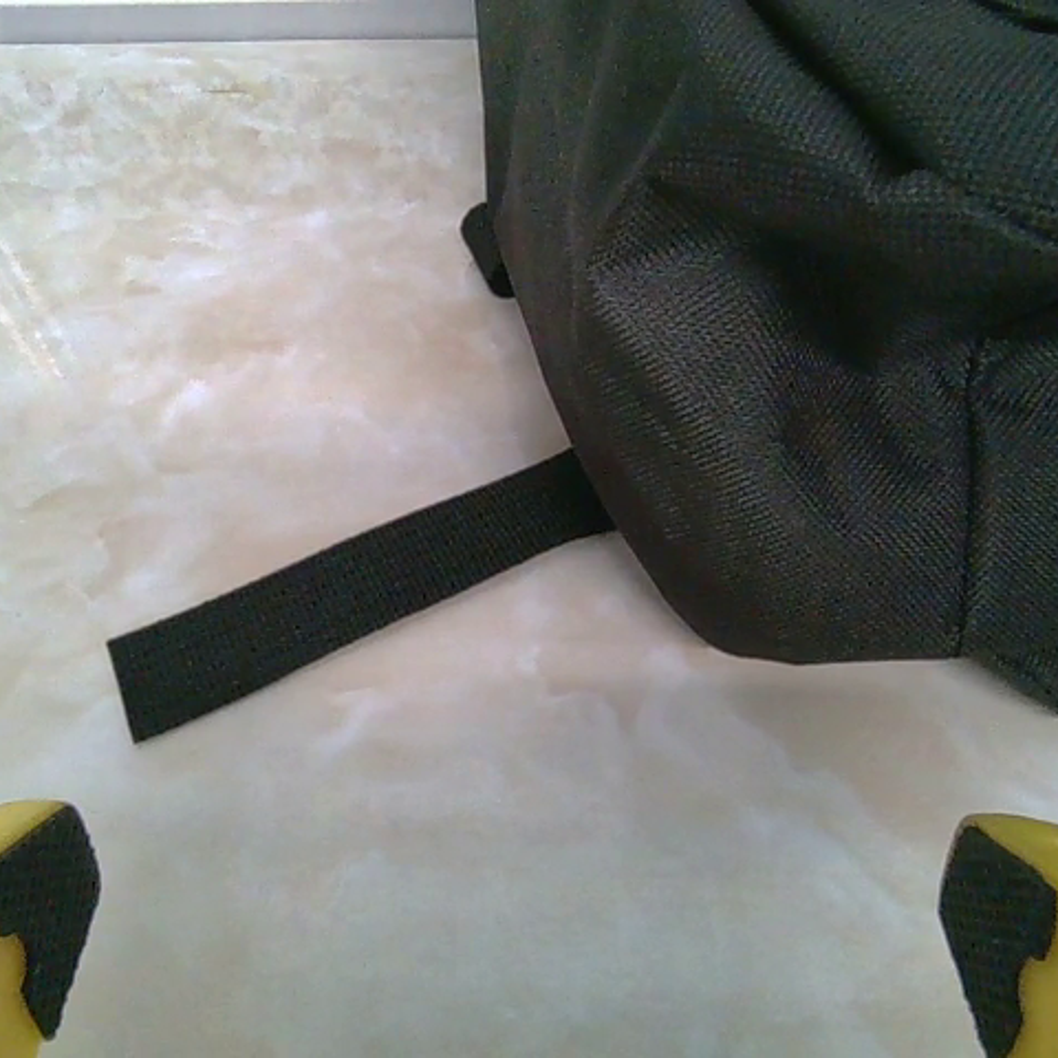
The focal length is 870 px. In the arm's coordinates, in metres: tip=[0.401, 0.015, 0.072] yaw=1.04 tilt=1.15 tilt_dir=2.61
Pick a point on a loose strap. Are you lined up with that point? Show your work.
Loose strap: at (349, 587)
Spot straight below the gripper: (513, 986)
Offset right in the image ≈ -0.036 m
Offset up in the image ≈ 0.079 m
Image right, in the arm's axes = (cos(yaw), sin(yaw)) = (cos(1.04), sin(1.04)) = (0.506, 0.862)
Image up, in the arm's axes = (-sin(yaw), cos(yaw)) = (-0.862, 0.506)
Move = offset right × image right + offset up × image up = -0.036 × (0.506, 0.862) + 0.079 × (-0.862, 0.506) = (-0.086, 0.009) m
Goal = tip + move = (0.401, 0.015) + (-0.086, 0.009) = (0.315, 0.024) m
Length of the move = √((-0.086)² + 0.009²) = 0.086 m
Lined up (within 0.02 m)? 0.086 ≥ 0.02, so no
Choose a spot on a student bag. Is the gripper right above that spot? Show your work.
Student bag: at (854, 329)
Spot straight below the gripper: (513, 986)
Offset right in the image ≈ 0.047 m
Offset up in the image ≈ 0.066 m
Image right, in the arm's axes = (cos(yaw), sin(yaw)) = (cos(1.04), sin(1.04)) = (0.506, 0.862)
Image up, in the arm's axes = (-sin(yaw), cos(yaw)) = (-0.862, 0.506)
Move = offset right × image right + offset up × image up = 0.047 × (0.506, 0.862) + 0.066 × (-0.862, 0.506) = (-0.033, 0.074) m
Goal = tip + move = (0.401, 0.015) + (-0.033, 0.074) = (0.368, 0.089) m
Length of the move = √((-0.033)² + 0.074²) = 0.081 m
Lined up (within 0.02 m)? 0.081 ≥ 0.02, so no
